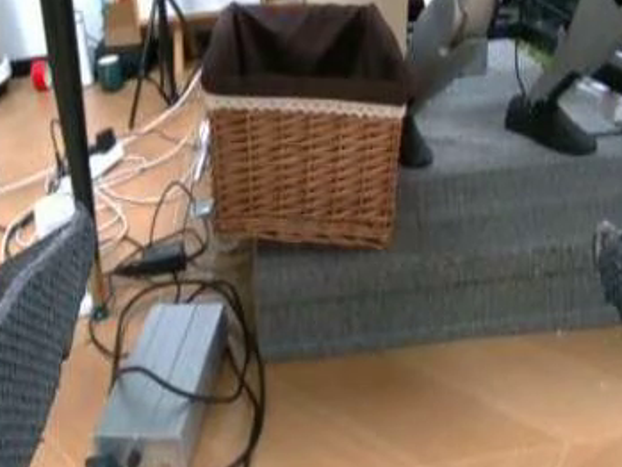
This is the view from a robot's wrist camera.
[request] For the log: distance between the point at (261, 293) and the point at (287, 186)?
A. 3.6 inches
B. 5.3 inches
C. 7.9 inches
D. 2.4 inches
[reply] B.
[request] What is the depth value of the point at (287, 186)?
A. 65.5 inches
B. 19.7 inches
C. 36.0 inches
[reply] C.
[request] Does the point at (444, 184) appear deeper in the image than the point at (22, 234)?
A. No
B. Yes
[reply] A.
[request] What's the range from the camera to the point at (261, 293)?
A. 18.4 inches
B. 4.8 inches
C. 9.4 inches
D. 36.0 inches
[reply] D.
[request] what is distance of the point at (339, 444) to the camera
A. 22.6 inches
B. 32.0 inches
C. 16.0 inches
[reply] B.
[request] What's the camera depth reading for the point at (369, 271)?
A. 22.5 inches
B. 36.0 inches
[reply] B.
